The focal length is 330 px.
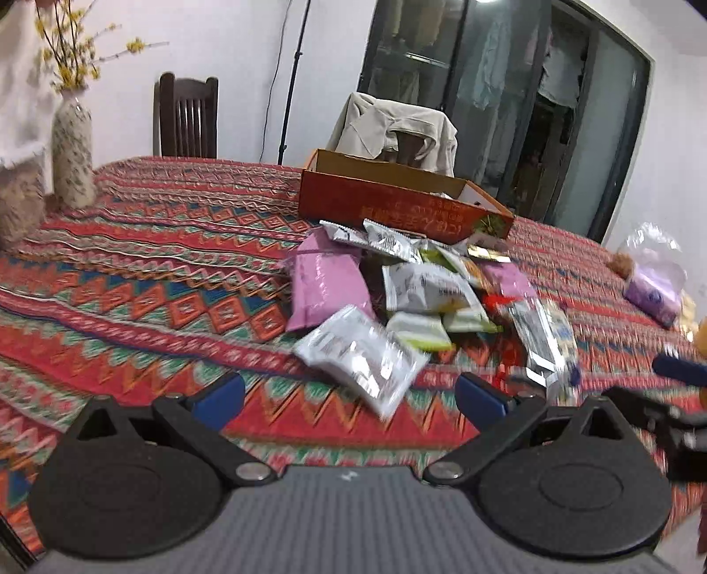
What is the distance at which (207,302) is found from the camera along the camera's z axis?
0.819 feet

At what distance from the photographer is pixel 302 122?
64.46 inches

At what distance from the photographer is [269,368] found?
0.681 ft

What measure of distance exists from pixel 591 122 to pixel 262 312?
2.683 m

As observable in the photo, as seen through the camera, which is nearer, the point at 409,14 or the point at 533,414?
the point at 533,414

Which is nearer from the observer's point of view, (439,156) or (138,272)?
(138,272)

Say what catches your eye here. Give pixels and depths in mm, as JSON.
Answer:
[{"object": "white packet", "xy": [360, 358], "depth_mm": 208}]

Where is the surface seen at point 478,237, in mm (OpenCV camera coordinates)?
(162, -73, 396)

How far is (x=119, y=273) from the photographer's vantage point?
0.835ft

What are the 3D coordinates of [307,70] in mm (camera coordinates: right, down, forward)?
(-233, -1207, 1480)

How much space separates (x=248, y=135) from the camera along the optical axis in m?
1.426

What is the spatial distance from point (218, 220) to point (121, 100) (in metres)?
0.499

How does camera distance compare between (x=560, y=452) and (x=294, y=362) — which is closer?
(x=560, y=452)

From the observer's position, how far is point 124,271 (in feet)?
0.847

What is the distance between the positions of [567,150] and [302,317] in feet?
8.261

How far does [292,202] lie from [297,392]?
0.358 metres

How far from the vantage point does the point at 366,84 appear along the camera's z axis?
168.1 centimetres

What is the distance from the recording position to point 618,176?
1.880m
